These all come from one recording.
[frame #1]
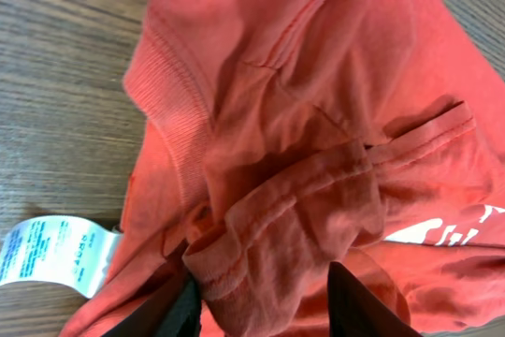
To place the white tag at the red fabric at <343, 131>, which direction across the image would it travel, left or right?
right
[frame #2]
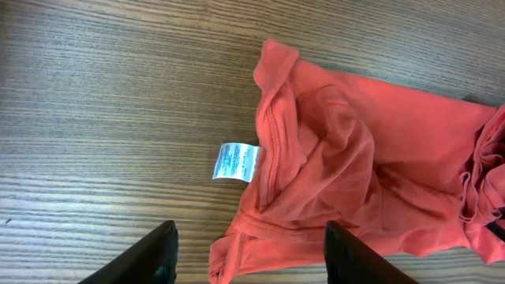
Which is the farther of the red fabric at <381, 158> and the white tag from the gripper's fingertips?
the red fabric
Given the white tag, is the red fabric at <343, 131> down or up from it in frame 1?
up
